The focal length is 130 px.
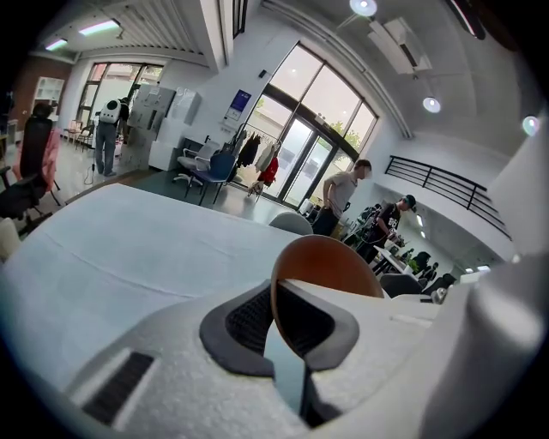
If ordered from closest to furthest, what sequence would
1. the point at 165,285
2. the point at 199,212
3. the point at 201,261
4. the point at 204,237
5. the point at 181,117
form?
the point at 165,285, the point at 201,261, the point at 204,237, the point at 199,212, the point at 181,117

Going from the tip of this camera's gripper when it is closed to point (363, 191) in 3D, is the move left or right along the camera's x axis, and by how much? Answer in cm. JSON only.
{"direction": "right", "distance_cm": 314.4}

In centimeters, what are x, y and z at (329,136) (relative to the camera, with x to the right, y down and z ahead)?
(163.1, -233.5, 332.9)

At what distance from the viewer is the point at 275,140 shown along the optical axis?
296.3cm

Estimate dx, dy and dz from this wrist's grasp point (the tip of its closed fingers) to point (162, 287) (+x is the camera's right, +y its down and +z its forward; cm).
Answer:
(-19.1, 6.5, 4.5)

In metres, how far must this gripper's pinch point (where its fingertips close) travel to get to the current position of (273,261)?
0.258

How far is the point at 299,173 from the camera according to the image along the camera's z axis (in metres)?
3.688

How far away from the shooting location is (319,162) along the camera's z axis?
3.669 m

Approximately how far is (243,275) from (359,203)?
510.6 cm

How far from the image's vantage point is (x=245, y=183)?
11.232ft

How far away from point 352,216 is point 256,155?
3908mm

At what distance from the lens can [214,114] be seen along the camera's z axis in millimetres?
2217

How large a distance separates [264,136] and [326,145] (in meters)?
1.916

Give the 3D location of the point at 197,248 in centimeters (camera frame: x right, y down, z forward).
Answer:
(-17.6, 7.5, 26.6)

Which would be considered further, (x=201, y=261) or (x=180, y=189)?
(x=180, y=189)

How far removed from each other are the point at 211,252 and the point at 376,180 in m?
5.571

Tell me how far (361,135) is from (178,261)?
17.597ft

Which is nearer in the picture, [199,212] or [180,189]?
[199,212]

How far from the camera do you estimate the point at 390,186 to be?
11.664 ft

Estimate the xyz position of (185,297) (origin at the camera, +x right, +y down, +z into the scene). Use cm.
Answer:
(-14.6, 13.4, 16.6)

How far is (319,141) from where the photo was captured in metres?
3.380

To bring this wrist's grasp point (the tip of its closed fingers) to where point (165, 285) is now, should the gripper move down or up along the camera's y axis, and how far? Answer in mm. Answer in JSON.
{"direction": "down", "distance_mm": 63}

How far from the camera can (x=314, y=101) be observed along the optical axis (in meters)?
2.774

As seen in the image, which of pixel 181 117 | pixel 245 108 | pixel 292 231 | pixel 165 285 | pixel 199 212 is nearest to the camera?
pixel 165 285

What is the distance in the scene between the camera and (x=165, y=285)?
161 mm

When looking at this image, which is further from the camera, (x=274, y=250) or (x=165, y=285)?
(x=274, y=250)

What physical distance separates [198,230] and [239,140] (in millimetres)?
2829
